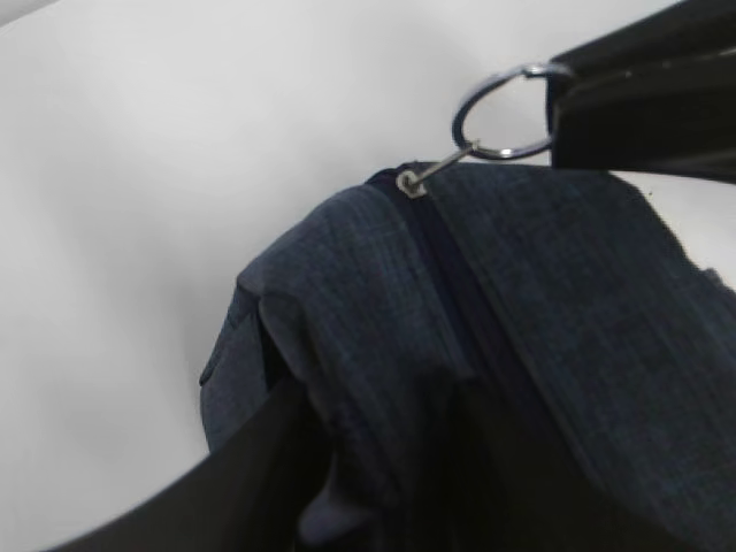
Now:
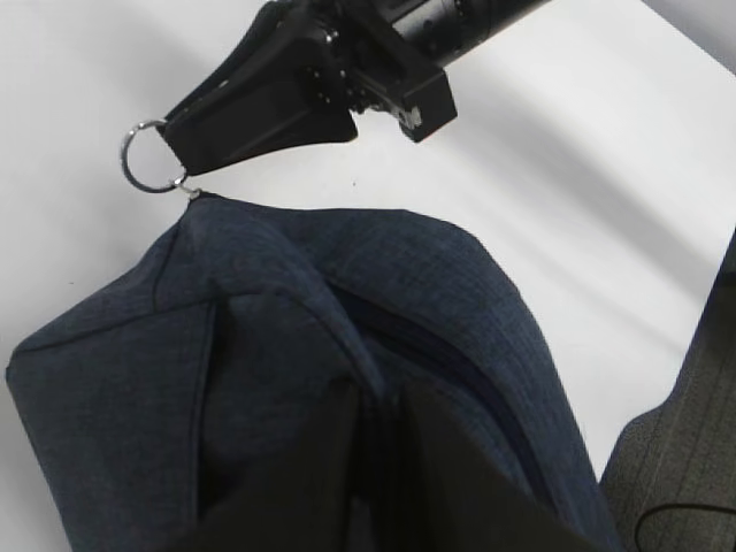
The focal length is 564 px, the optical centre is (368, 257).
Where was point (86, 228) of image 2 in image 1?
[311, 182]
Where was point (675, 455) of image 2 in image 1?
out of view
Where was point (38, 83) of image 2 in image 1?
[298, 17]
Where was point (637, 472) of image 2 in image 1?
out of view
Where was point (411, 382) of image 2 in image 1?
on the gripper
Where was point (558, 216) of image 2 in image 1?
out of view
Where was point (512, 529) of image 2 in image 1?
on the gripper
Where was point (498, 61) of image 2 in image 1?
out of view
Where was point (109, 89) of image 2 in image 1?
[367, 33]
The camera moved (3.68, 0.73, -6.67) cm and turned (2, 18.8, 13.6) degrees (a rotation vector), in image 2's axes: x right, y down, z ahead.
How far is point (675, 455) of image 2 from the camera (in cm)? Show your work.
In image 1: out of view, so can't triangulate
Depth ≈ 126.0 cm
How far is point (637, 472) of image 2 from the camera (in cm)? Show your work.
In image 1: out of view, so can't triangulate
Depth ≈ 122.6 cm
